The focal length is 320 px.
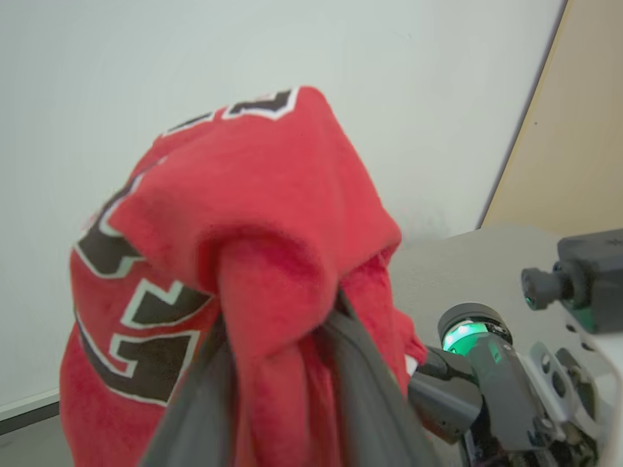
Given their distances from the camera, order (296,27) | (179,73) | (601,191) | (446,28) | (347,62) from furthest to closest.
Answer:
(601,191) → (446,28) → (347,62) → (296,27) → (179,73)

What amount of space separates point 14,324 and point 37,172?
0.27 m

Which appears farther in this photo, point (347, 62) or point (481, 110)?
point (481, 110)

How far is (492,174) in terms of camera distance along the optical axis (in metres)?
1.65

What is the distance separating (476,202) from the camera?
1.63 m

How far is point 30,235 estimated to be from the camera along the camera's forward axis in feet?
1.49

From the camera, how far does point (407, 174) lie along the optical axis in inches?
44.38

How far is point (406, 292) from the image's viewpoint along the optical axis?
65.3 cm

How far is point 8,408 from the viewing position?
1.660 feet

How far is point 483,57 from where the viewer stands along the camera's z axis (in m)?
1.20

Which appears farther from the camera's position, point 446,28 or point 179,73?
point 446,28

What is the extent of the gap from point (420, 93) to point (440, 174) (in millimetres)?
373

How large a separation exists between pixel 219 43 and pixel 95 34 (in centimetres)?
20.5

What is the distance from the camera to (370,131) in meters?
0.92

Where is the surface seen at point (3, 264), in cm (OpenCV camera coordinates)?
(-48.8, 4.8, 43.8)

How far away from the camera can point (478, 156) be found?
1455 mm

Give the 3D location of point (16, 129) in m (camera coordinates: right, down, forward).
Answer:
(-0.421, -0.151, 0.404)

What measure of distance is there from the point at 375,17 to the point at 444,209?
861mm

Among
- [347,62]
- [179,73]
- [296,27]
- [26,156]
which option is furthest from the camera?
[347,62]

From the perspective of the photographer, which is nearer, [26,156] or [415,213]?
[26,156]

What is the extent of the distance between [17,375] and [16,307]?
0.15 m

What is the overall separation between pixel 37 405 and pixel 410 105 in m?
1.21

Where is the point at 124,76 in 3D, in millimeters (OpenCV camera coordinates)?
(-296, -253, 479)
